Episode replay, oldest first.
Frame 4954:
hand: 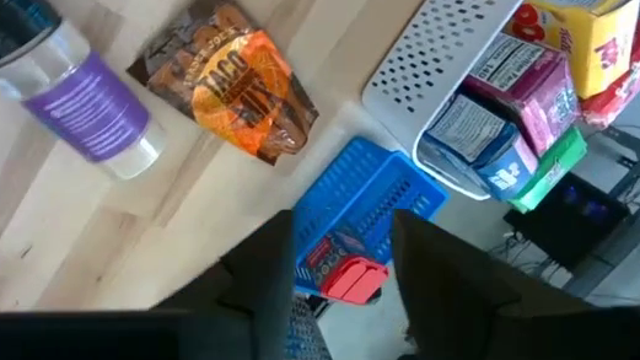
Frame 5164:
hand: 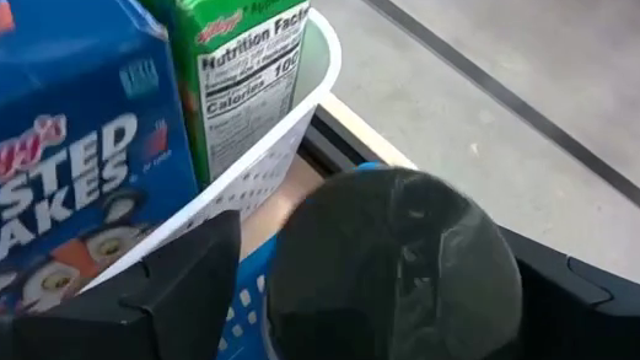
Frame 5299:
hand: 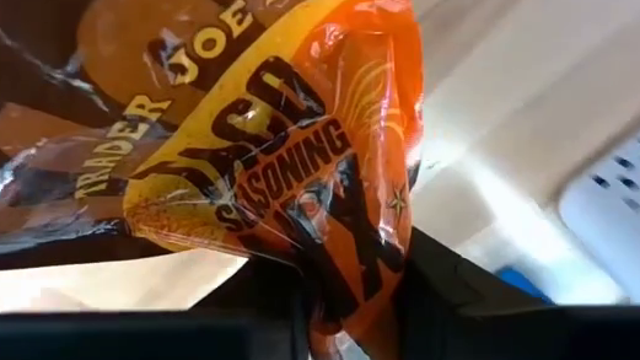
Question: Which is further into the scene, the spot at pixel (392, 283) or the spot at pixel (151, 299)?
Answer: The spot at pixel (151, 299)

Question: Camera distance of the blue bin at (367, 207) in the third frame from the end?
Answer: 16.7 inches

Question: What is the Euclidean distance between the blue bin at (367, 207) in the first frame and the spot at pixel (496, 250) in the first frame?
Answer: 105.7 inches

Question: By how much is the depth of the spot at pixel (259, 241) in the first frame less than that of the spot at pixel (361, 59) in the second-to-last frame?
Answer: 50.9 inches

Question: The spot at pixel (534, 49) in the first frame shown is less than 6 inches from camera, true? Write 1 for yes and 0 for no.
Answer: 0

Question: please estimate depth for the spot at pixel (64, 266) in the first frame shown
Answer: 11.8 inches

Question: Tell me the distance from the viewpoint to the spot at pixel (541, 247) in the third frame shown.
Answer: 7.9 inches

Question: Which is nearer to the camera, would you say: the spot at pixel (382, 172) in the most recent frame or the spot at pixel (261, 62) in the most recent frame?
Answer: The spot at pixel (382, 172) in the most recent frame

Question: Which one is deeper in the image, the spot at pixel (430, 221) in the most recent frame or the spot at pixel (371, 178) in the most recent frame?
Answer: The spot at pixel (430, 221) in the most recent frame

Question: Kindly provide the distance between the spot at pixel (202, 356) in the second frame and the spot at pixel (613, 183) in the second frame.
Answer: 62.5 inches

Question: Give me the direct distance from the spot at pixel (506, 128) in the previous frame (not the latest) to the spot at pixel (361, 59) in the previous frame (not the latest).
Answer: 21.5 inches

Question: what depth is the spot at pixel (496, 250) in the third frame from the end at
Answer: 110.1 inches

